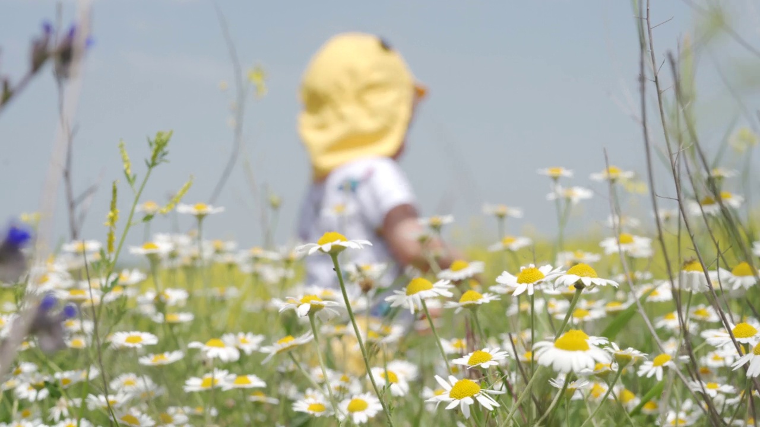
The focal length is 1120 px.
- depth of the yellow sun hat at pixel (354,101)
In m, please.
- ~1.87 meters
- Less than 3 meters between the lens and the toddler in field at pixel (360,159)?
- yes
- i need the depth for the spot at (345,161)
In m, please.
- ~1.84 meters
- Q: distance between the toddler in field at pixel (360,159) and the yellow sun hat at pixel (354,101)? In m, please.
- ~0.11 meters
